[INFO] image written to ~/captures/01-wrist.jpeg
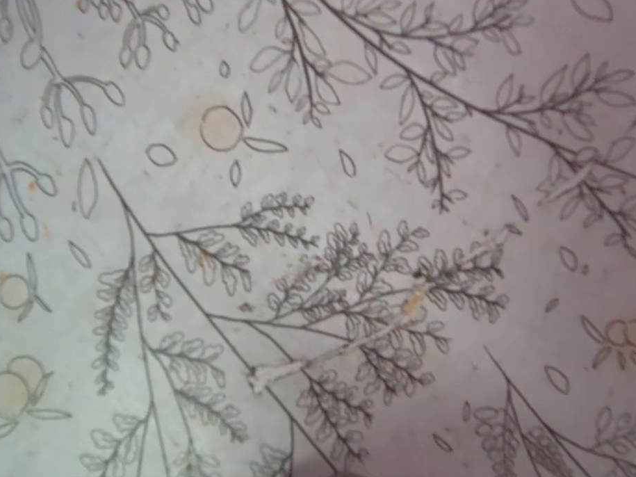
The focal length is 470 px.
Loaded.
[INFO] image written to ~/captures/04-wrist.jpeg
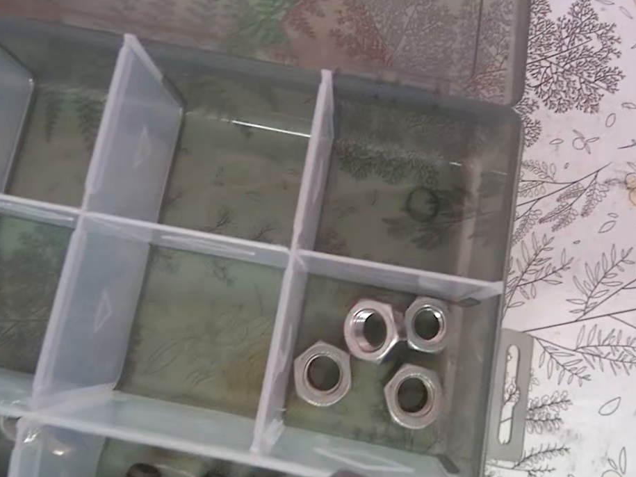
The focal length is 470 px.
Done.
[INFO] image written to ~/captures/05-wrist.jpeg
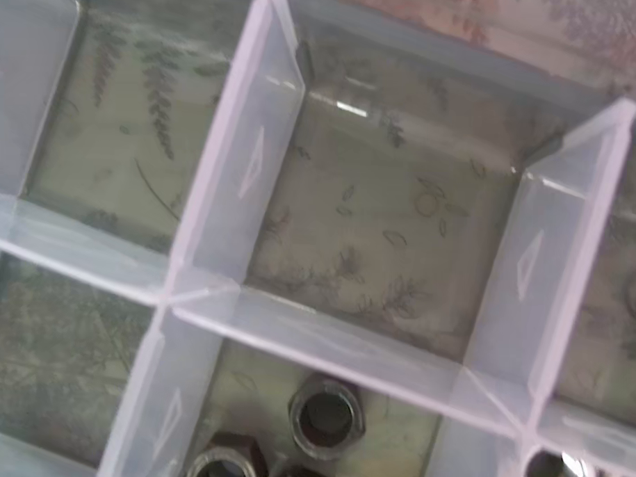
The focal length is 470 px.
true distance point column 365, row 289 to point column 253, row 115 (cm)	6
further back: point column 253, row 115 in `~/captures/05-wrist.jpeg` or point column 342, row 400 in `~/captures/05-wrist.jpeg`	point column 342, row 400 in `~/captures/05-wrist.jpeg`
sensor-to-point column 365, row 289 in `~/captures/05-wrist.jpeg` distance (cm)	15
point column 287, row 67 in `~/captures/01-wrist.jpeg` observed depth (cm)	10
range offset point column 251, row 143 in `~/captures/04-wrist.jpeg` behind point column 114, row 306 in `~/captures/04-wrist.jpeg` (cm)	3
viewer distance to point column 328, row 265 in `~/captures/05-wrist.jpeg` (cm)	15
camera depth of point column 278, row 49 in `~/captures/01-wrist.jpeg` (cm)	10
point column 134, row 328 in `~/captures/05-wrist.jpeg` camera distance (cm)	15
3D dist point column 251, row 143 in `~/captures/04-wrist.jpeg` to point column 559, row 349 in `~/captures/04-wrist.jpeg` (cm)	17
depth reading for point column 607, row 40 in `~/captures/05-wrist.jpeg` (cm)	14
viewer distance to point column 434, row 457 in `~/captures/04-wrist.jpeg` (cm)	19
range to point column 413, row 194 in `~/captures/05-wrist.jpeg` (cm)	15
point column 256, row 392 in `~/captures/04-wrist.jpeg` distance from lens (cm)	21
